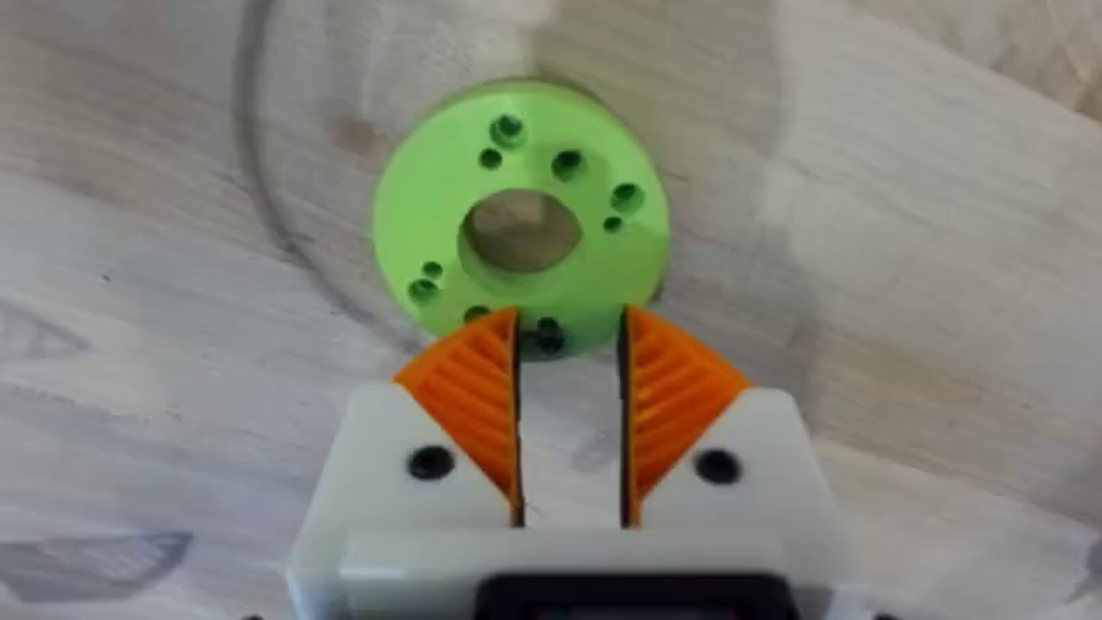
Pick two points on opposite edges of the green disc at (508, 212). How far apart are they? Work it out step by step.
Real span ≈ 8.6 cm
Edge pixels: (380, 181), (666, 252)
Span in pixels = √((666 - 380)² + (252 - 181)²) = 295 px
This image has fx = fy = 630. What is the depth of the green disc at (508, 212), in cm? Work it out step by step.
Distance from the camera = focal length × real span / span in pixels = 630 × 8.6 / 295 = 18.4 cm
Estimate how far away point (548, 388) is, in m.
0.241
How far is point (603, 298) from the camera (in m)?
0.198
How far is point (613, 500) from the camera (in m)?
0.272
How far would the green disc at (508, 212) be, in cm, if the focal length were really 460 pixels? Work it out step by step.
Distance from the camera = focal length × real span / span in pixels = 460 × 8.6 / 295 = 13.4 cm
